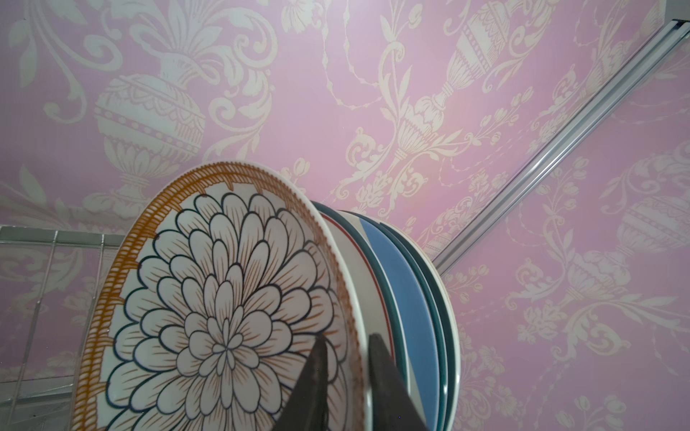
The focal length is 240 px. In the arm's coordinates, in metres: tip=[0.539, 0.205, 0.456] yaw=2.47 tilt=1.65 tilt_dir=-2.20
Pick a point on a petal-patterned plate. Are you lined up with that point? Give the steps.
Petal-patterned plate: pixel (228, 282)
Going straight down, the gripper lands at: (344, 348)
Gap right in the picture ~ -0.053 m
Gap up in the picture ~ 0.057 m
Picture right, in the arm's axes = (cos(yaw), sin(yaw)) = (cos(2.47), sin(2.47)) = (-0.783, 0.622)
Picture up, in the arm's axes = (-sin(yaw), cos(yaw)) = (-0.622, -0.783)
Move = gap right * picture right + gap up * picture up = -0.053 * (-0.783, 0.622) + 0.057 * (-0.622, -0.783) = (0.006, -0.078) m
New position = tip + move = (0.539, 0.205) + (0.006, -0.078) = (0.545, 0.127) m
Length of the move = sqrt(0.006**2 + (-0.078)**2) = 0.078 m
Lined up (within 0.02 m)? 0.078 >= 0.02, so no
